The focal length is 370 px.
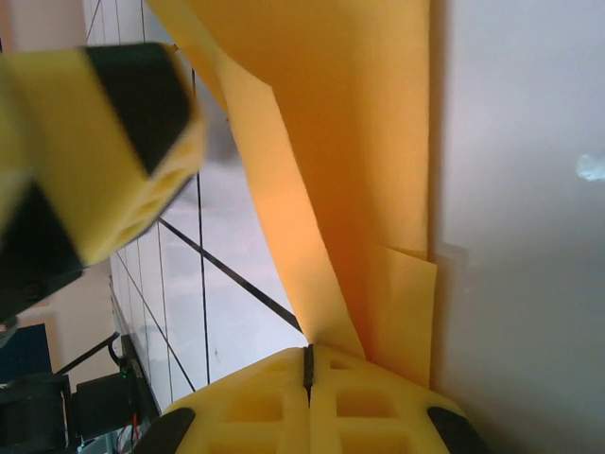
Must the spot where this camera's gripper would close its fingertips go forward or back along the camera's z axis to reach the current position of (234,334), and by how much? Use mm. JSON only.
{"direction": "forward", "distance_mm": 69}

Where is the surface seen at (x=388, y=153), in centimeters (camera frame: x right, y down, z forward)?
(1.6, -1.4, 7.0)

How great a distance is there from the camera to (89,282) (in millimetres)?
675

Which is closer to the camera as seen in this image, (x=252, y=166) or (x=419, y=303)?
(x=419, y=303)

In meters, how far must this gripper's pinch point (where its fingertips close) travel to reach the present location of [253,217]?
0.059

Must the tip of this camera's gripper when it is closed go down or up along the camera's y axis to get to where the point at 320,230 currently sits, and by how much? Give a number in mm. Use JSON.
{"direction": "up", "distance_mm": 35}

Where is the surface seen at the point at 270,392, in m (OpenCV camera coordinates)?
(-0.006, 0.030, 0.070)

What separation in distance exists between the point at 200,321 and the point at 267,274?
0.309 feet

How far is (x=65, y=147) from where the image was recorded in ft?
0.277

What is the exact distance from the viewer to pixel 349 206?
8.0cm

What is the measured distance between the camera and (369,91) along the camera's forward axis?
0.231 ft

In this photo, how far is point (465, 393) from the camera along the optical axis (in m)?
0.066

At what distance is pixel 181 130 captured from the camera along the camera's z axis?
3.06 inches

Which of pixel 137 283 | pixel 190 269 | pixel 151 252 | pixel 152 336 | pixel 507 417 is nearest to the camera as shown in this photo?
pixel 507 417

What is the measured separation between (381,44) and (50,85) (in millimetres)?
69

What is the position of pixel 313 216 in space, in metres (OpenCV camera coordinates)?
(0.003, -0.003, 0.085)

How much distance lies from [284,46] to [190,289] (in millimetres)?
163

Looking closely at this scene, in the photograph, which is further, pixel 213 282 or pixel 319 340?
pixel 213 282

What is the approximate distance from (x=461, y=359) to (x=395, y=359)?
0.047 ft

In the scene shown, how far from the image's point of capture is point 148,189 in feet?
0.290

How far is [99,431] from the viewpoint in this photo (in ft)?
1.330

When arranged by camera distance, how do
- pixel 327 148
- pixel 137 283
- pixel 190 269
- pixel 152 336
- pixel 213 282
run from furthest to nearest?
pixel 137 283 → pixel 152 336 → pixel 190 269 → pixel 213 282 → pixel 327 148

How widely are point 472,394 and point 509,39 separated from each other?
0.058 metres

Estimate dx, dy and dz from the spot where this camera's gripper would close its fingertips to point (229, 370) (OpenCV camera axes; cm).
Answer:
(-3.6, 3.1, 8.1)

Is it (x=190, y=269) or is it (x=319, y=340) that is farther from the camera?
(x=190, y=269)

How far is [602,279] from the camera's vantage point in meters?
0.047
